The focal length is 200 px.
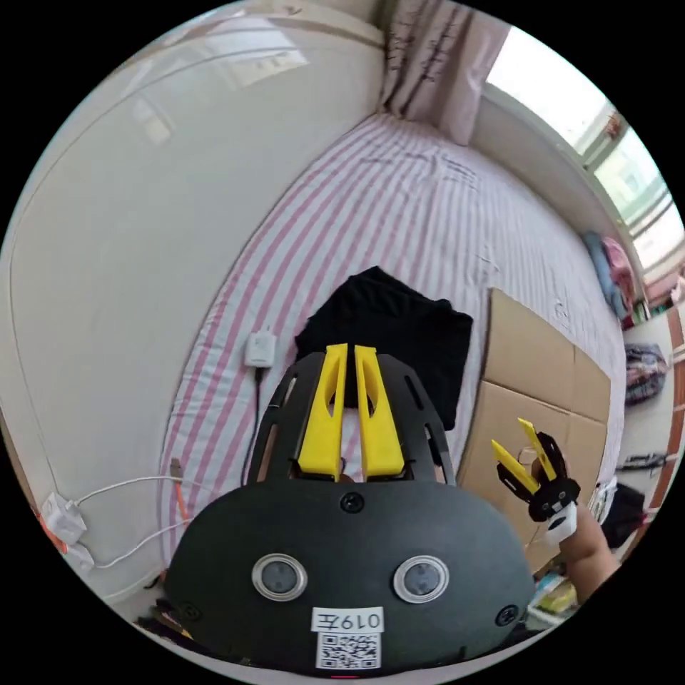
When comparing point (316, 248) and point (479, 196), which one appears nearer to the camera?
point (316, 248)

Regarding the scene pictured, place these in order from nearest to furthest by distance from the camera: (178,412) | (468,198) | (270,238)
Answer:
(178,412) < (270,238) < (468,198)

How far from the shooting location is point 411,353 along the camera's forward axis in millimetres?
445

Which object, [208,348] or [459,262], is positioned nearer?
[208,348]

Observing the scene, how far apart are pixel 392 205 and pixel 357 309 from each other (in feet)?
1.36

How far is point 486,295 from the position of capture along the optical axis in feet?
1.76

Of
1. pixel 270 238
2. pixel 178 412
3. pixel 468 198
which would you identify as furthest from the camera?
pixel 468 198

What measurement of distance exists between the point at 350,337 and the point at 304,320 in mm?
112

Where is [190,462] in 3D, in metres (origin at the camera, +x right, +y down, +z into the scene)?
(-0.349, 0.261, 0.328)

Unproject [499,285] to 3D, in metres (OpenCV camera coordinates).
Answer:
(0.543, -0.217, 0.558)

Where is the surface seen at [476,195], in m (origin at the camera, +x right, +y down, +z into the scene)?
(0.617, -0.708, 0.656)

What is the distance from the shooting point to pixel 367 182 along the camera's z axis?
57.1 centimetres

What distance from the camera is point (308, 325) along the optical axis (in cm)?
44.5

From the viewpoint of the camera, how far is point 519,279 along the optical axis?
0.58 metres

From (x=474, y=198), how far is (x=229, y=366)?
1145 millimetres

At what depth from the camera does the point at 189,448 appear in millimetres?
335

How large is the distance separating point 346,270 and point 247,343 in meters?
0.30

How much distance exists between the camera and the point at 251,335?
40.1 centimetres

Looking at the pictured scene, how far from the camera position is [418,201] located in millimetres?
584

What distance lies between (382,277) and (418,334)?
0.17m

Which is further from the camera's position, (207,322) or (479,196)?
(479,196)

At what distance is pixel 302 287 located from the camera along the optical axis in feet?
1.52

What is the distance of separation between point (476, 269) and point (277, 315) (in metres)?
0.63
